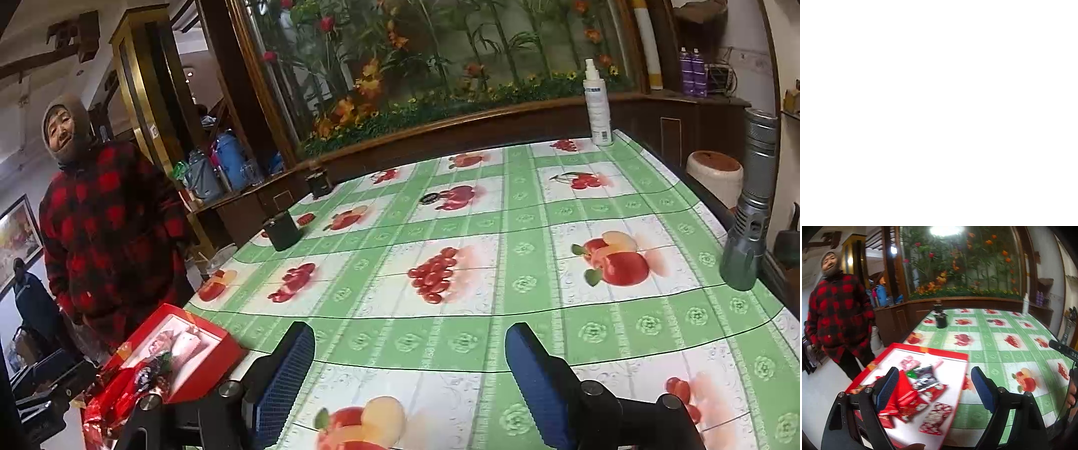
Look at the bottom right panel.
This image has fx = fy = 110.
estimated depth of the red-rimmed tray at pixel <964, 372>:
25 cm
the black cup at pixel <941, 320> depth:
50 cm
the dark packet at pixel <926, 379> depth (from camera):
20 cm
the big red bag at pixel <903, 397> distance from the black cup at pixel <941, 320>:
39 cm
